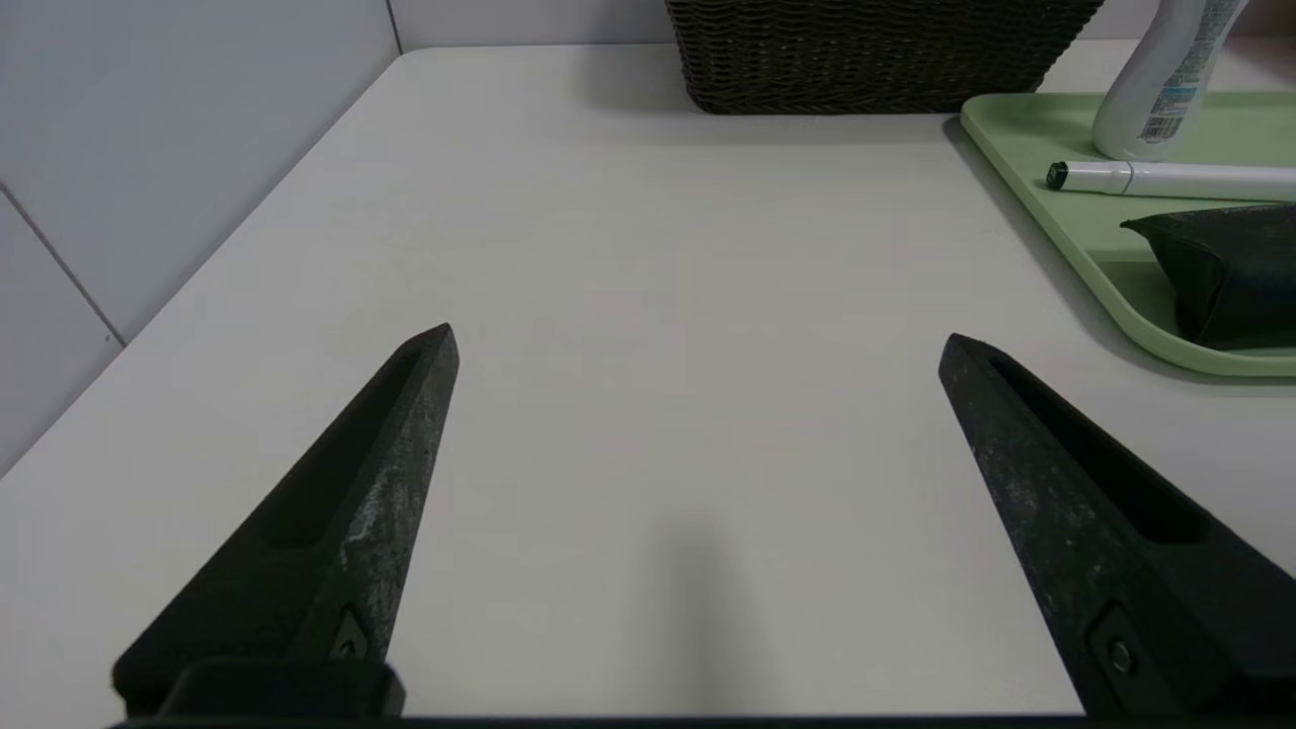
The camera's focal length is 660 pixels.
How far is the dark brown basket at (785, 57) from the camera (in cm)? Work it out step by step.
Actual span ≈ 23.5 cm
Opposite edges: (681, 57), (1056, 57)
Span in the image = 1056 - 681 = 375 px
Distance = focal length * actual span / span in the image = 660 * 23.5 / 375 = 41.4 cm
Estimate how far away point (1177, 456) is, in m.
0.224
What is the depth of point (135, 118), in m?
0.294
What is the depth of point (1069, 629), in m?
0.085
